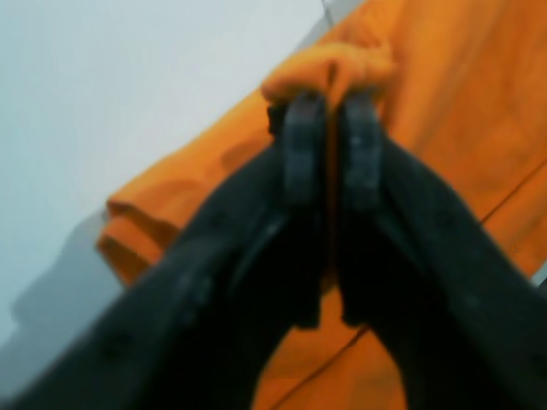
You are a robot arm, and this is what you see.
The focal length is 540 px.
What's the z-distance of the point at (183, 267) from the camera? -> approximately 7.6 cm
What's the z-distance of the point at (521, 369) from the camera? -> approximately 5.5 cm
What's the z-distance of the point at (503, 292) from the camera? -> approximately 6.5 cm
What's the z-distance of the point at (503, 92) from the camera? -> approximately 26.8 cm
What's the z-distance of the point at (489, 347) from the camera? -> approximately 5.8 cm
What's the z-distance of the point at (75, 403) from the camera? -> approximately 6.0 cm
